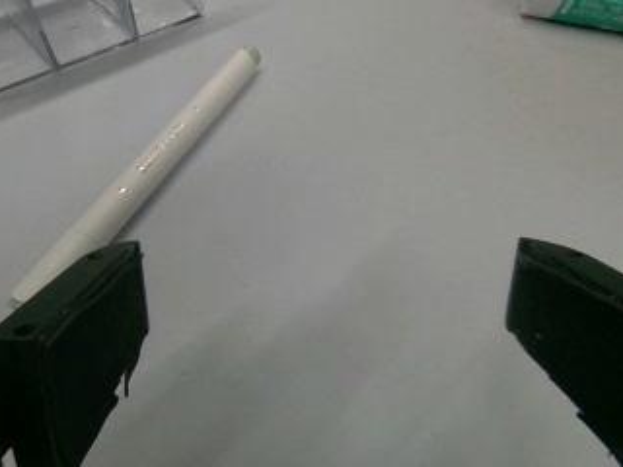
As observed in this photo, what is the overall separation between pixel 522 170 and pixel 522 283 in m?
0.110

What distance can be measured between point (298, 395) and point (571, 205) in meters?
0.132

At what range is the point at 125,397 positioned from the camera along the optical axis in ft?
0.372

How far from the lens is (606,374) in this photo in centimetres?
7.3

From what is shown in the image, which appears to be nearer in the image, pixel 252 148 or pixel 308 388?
pixel 308 388

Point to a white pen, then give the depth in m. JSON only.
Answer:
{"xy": [141, 172], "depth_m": 0.150}

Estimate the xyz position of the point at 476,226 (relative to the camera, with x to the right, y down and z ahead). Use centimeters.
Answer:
(6.1, -0.3, 16.3)

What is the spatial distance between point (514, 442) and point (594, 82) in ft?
0.629

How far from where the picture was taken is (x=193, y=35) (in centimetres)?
21.3

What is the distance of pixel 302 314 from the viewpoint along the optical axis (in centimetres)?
13.4

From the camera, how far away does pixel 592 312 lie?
0.074 m

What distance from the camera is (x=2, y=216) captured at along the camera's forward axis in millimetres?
141

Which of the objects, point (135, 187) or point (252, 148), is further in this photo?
point (252, 148)

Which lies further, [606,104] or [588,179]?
[606,104]

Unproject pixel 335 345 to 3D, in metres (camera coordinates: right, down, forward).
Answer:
(0.007, 0.034, 0.130)

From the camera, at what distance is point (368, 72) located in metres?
0.210

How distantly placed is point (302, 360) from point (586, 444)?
3.23 inches

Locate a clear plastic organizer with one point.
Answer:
(36,34)

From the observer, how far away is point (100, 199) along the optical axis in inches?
5.55
